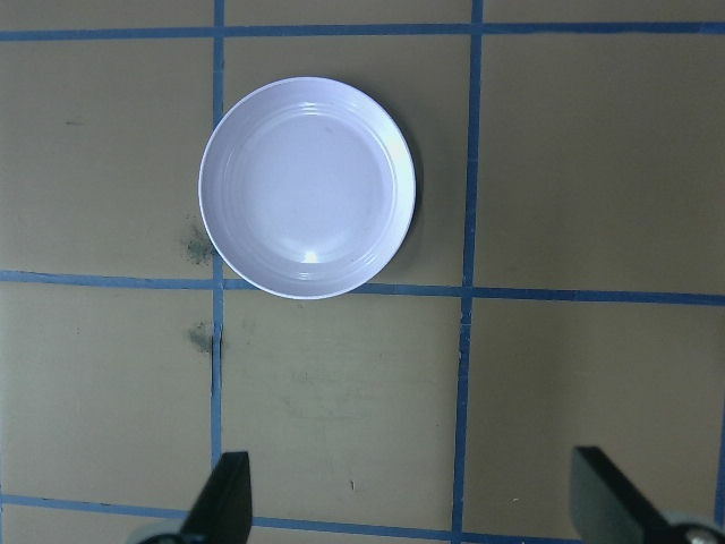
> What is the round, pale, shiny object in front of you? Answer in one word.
Plate
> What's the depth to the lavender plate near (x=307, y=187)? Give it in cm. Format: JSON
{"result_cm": 50}
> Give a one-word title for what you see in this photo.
Tableware
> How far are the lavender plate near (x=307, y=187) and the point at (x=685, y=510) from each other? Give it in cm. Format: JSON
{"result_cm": 47}
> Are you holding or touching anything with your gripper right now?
No, my gripper is open and empty.
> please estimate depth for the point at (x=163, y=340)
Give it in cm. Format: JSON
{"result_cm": 53}
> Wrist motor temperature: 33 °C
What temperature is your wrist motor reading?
My wrist motor is reading 33 °C.
